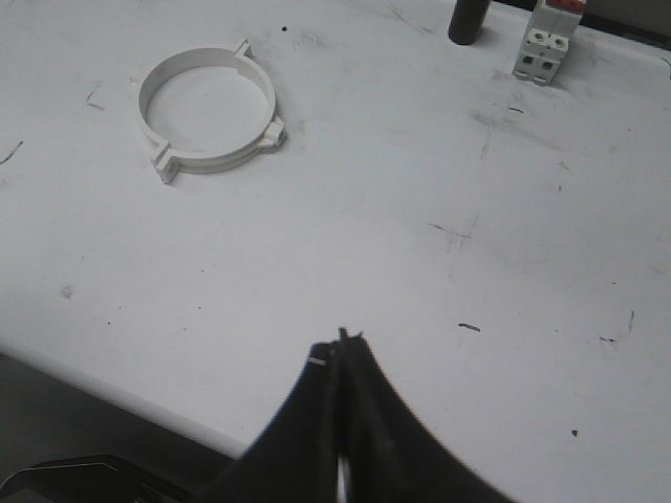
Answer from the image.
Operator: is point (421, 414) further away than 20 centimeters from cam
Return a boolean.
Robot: True
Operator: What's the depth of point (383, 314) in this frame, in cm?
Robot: 38 centimeters
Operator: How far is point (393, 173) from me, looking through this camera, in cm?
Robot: 44 centimeters
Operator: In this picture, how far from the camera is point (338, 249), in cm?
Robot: 40 centimeters
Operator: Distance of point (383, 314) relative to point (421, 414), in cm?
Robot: 7 centimeters
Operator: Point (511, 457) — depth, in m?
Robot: 0.33 meters
